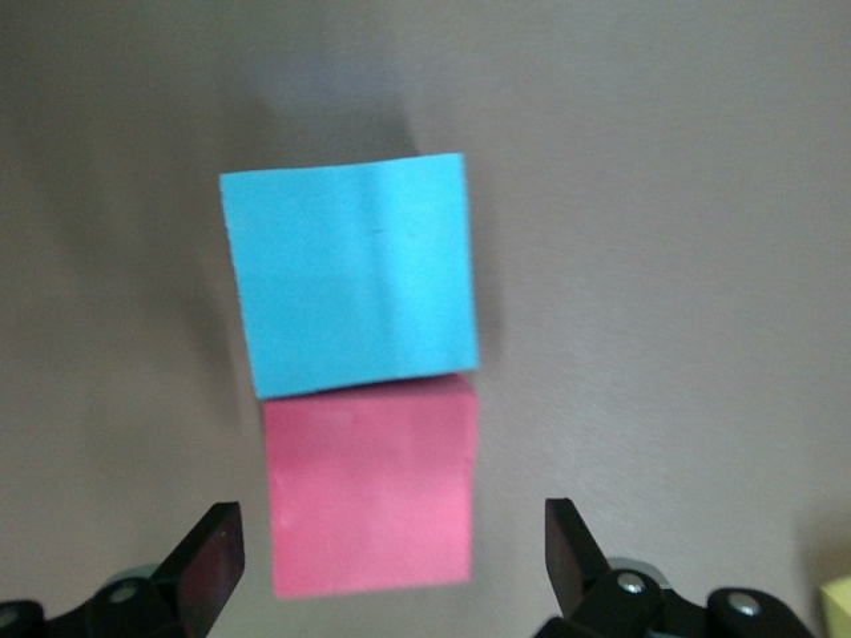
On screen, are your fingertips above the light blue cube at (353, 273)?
No
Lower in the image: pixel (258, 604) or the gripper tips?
Pixel (258, 604)
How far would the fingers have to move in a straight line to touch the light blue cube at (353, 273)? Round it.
Around 8 centimeters
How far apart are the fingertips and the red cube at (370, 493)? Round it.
Around 2 centimeters
